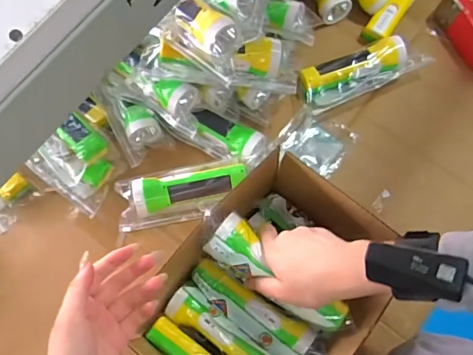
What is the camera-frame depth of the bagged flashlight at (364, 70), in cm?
72.1
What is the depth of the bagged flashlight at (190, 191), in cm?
66.6
